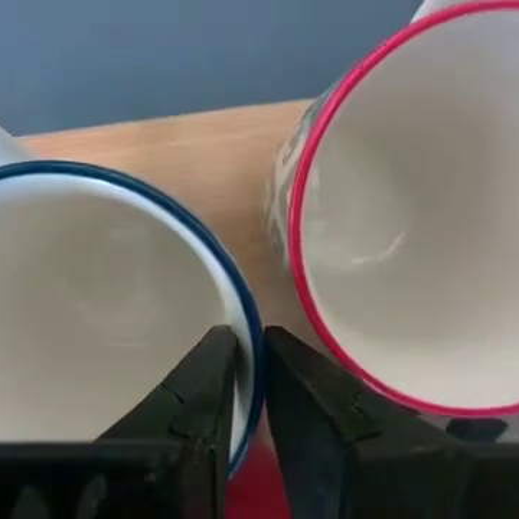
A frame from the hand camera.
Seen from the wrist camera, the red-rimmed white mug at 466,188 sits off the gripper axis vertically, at 0.027 metres up.
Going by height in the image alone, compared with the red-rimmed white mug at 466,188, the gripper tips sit lower.
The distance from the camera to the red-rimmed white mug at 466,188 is 0.152 metres.
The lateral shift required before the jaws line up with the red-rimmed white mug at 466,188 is 0.075 metres to the right.
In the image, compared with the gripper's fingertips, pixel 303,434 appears lower.
